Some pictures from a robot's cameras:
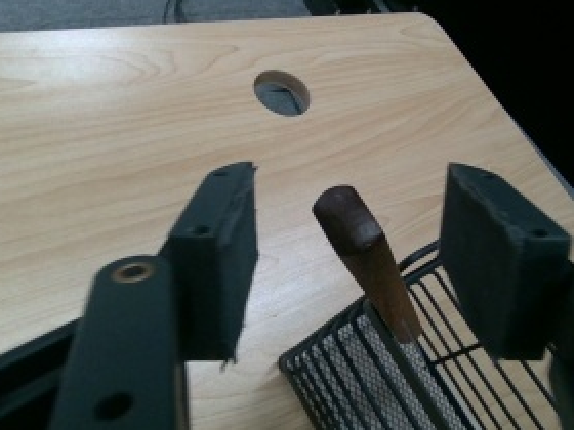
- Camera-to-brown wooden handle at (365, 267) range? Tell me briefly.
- That's 94 millimeters.
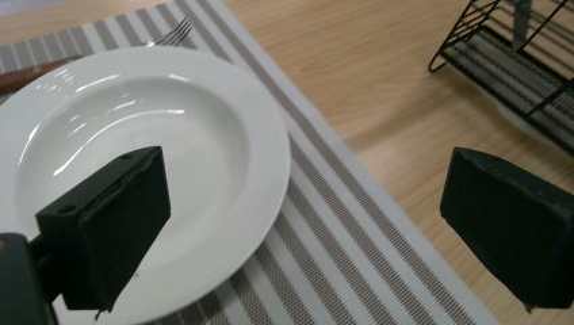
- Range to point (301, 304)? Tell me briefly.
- 194 millimeters from the camera.
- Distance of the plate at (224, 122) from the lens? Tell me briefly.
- About 239 millimeters from the camera.
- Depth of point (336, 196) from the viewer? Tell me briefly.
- Somewhere near 235 millimeters.
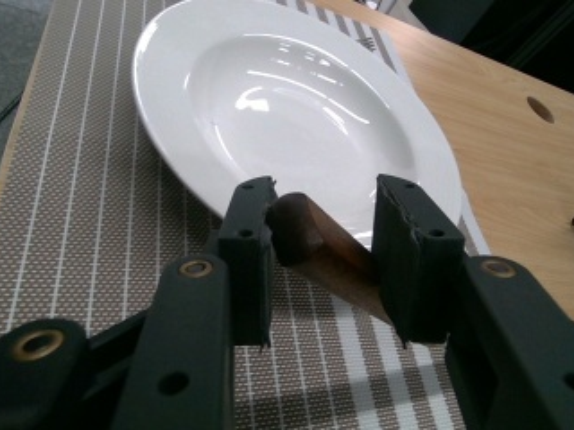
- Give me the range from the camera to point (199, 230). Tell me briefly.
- 197 millimeters, roughly.
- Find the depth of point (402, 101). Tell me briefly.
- About 289 millimeters from the camera.
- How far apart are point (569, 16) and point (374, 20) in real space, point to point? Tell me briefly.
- About 1394 millimeters.
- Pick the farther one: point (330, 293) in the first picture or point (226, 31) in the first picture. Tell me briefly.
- Point (226, 31) in the first picture is further away.
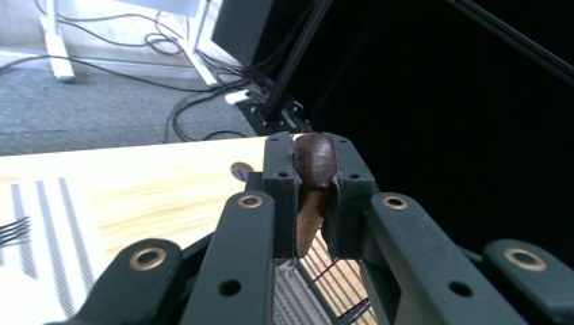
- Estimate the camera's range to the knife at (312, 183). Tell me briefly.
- I'd say 91 millimeters.
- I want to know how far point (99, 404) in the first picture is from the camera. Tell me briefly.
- I'd say 51 millimeters.
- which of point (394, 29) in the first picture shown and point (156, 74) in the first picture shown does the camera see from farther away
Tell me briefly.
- My answer is point (394, 29) in the first picture shown.
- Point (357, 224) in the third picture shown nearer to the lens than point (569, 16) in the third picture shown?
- yep
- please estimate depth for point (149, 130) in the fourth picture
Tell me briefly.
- Maybe 1439 millimeters.
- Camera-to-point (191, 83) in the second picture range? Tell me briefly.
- Depth: 243 millimeters.
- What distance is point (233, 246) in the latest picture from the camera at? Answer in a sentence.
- The camera is 61 millimeters from point (233, 246) in the latest picture.
